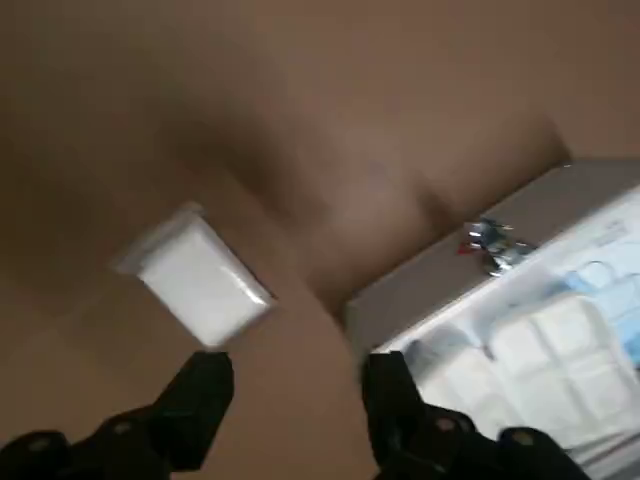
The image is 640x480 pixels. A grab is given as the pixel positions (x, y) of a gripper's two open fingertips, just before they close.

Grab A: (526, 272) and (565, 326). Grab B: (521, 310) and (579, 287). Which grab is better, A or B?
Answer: A

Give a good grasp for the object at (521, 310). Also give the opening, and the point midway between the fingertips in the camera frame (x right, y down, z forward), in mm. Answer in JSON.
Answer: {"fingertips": [[519, 290], [536, 326]], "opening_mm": 28, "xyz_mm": [143, 45, 269]}

